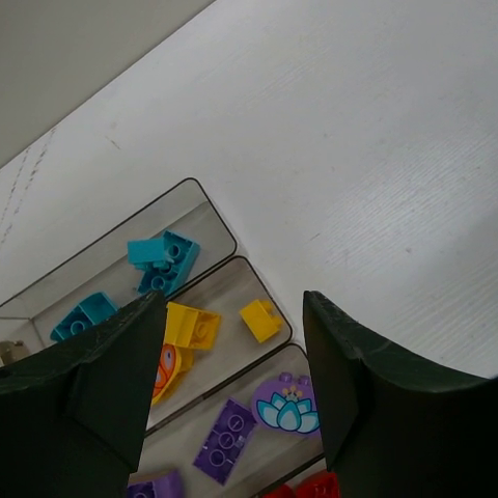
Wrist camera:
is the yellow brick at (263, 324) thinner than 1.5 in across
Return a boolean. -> true
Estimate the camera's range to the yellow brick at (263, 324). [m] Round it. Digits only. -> 0.33
